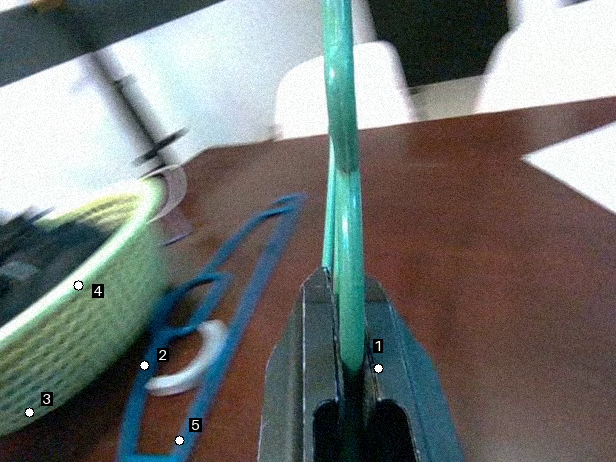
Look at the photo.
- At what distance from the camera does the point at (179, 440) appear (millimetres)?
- Around 214 mm.
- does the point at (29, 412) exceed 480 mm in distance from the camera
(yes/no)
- No
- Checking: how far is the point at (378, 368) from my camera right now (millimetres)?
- 67 mm, roughly.
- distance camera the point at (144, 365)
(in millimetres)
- Maybe 279 mm.
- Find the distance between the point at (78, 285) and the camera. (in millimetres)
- The point at (78, 285) sits about 231 mm away.
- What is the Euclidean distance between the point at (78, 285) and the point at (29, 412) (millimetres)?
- Looks like 97 mm.
